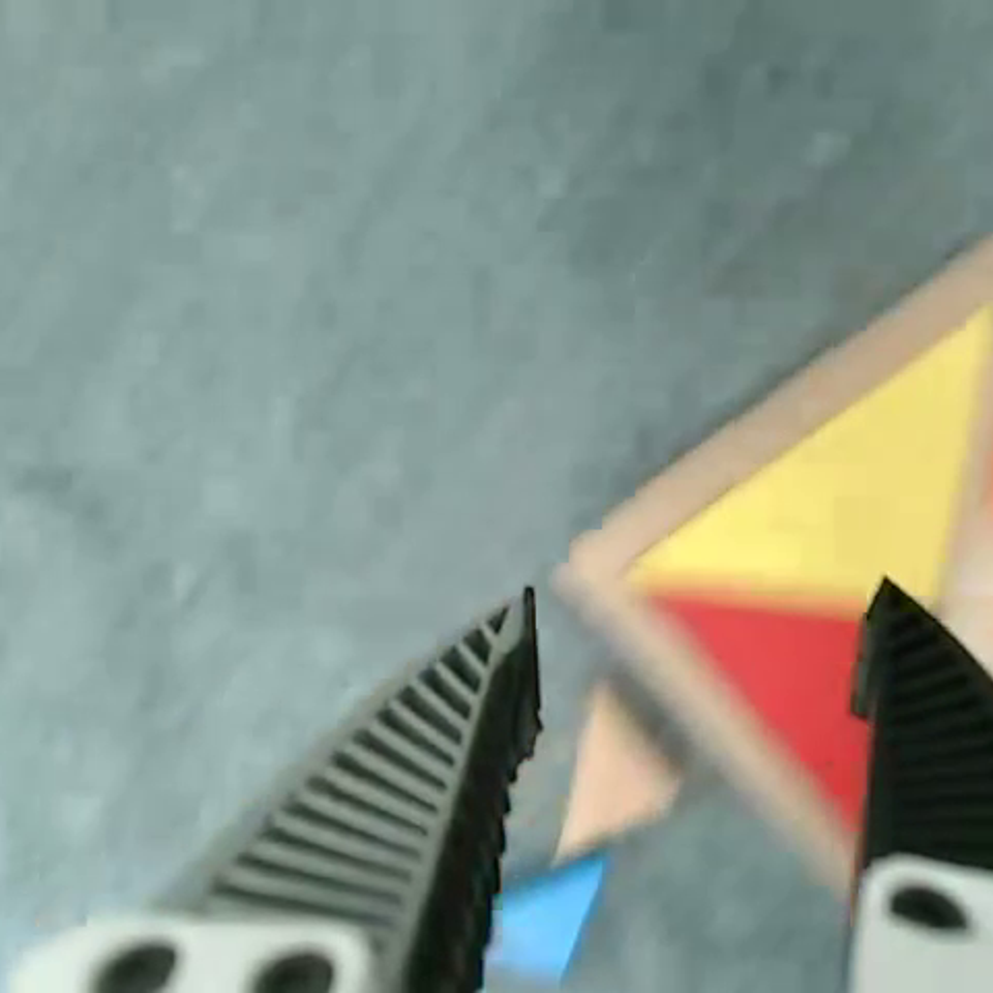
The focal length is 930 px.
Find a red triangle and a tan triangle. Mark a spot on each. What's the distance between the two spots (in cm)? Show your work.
Red triangle: pixel (789, 660), depth ~ 21.3 cm
Tan triangle: pixel (623, 785), depth ~ 22.0 cm
Gap in the image plane ~ 4.9 cm
Depth gap = 22.0 - 21.3 = 0.7 cm
Straight-line distance = sqrt(gap in the image plane**2 + depth gap**2) = sqrt(4.9**2 + 0.7**2) = 4.9 cm
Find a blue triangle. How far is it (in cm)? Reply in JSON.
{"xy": [540, 915], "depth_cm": 23.0}
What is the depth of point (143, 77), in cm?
19.0
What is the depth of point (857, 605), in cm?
21.0
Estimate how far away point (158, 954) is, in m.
0.071
